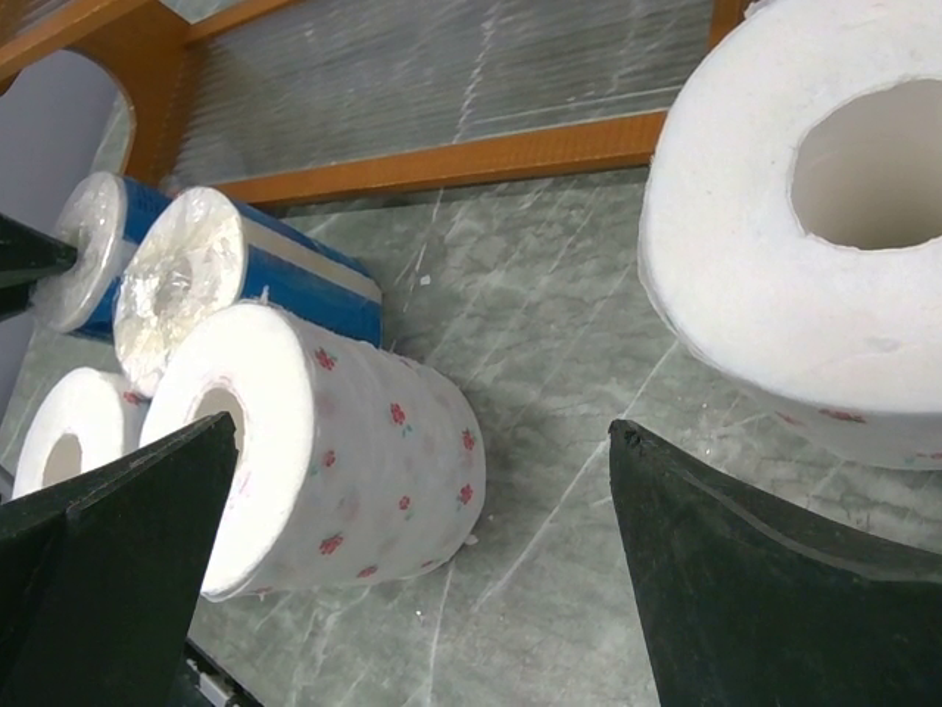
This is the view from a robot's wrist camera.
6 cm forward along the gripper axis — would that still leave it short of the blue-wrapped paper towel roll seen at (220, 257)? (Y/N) Y
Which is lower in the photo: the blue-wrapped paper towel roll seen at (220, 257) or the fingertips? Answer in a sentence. The fingertips are lower in the photo.
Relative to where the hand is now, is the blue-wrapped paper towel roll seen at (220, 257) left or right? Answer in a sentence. To bring the tool in line with the blue-wrapped paper towel roll seen at (220, 257), nudge it left.
